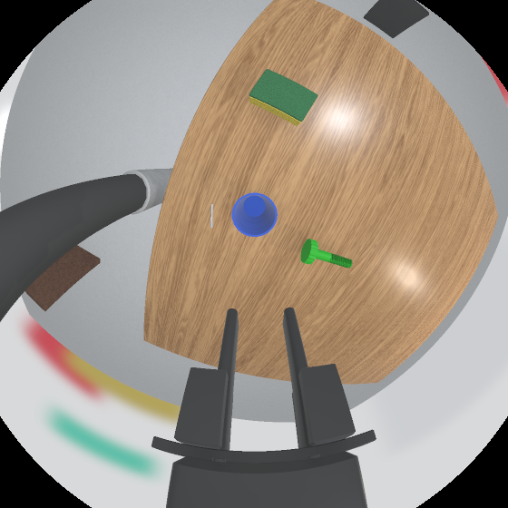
forward gripper travel left to the cup: 24.2 centimeters
three-part gripper move to point (343, 217): 17.5 centimeters right, 1.8 centimeters up, 24.7 centimeters forward
L/R offset from the gripper to the bolt: 10.0 centimeters right
TCP correction for the cup: 0.4 centimeters left, 1.8 centimeters up
